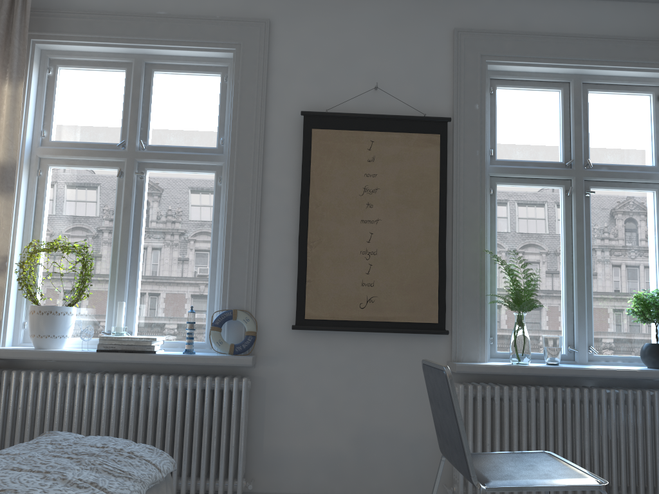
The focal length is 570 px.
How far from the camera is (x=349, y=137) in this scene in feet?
9.75

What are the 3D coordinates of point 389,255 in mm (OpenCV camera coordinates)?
(307, -9, 2912)

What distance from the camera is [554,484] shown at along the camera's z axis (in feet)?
5.76

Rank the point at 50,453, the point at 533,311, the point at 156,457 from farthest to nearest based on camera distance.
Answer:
the point at 533,311, the point at 156,457, the point at 50,453

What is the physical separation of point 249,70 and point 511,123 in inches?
57.8

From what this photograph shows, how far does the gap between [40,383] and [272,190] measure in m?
1.45

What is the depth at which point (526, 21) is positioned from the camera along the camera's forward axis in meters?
3.13

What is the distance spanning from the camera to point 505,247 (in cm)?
310

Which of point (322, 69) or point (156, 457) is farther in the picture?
point (322, 69)

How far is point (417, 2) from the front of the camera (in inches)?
123

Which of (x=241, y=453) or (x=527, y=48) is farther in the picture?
(x=527, y=48)

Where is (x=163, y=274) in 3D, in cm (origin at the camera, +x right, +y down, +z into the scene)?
(-88, 9, 303)

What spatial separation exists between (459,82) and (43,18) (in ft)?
7.32

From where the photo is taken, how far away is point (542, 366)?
2.73m

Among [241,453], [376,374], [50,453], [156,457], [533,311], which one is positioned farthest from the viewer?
[533,311]

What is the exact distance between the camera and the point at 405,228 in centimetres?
293

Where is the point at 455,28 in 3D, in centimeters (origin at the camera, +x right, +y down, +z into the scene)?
(68, -124, 308)

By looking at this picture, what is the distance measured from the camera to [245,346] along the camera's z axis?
110 inches

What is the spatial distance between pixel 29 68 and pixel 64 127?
33cm

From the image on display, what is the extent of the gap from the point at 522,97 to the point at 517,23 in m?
0.40

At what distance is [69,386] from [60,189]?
1.07m

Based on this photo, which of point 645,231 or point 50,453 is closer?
point 50,453

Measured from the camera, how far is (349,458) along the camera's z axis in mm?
2825
